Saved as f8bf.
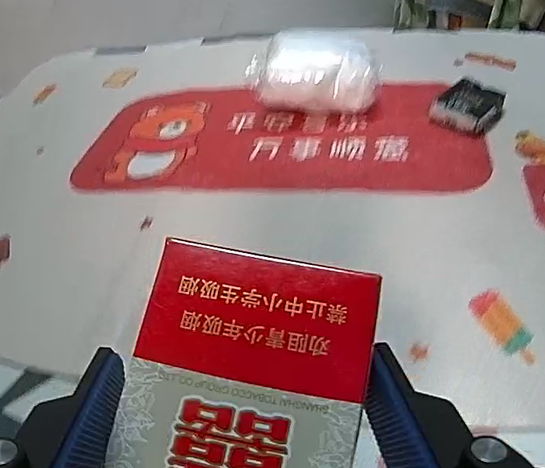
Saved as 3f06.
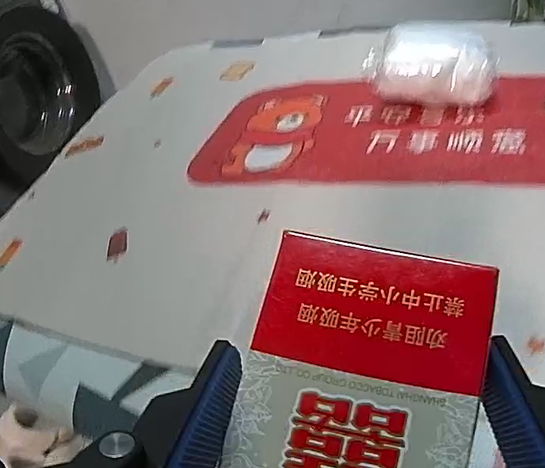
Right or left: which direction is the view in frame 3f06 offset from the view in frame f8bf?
left
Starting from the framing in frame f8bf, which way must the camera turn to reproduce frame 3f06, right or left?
left
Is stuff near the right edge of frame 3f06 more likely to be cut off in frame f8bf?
no
